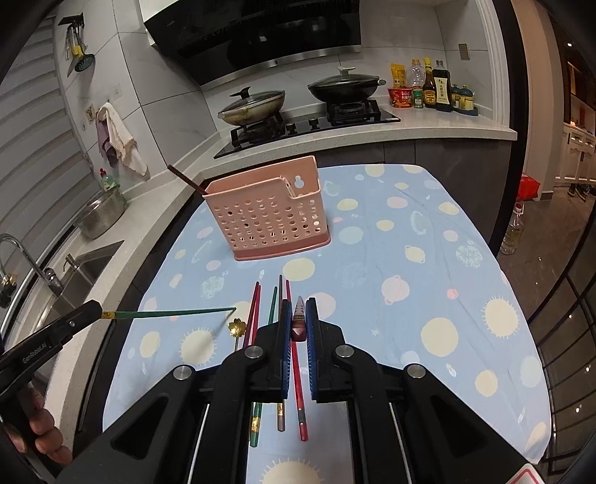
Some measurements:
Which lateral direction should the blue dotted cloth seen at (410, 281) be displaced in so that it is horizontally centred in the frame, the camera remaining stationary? Left
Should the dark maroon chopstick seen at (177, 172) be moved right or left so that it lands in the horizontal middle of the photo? Right
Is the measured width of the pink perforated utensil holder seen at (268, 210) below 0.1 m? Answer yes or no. No
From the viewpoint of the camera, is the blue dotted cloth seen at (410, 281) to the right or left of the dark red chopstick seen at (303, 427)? Right
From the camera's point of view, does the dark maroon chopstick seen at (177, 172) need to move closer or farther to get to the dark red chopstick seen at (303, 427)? Closer
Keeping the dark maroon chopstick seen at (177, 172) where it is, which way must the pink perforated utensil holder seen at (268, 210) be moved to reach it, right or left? Left
